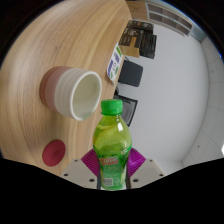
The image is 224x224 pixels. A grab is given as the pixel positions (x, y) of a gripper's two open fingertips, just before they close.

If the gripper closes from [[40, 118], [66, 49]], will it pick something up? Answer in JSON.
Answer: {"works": false, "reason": "slips"}

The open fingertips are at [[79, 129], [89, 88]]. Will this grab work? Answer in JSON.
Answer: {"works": false, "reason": "slips"}

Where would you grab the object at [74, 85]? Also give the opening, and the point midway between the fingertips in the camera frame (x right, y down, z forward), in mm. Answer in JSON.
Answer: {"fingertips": [[66, 119], [83, 66]], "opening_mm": 90, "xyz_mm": [-60, -29, 123]}

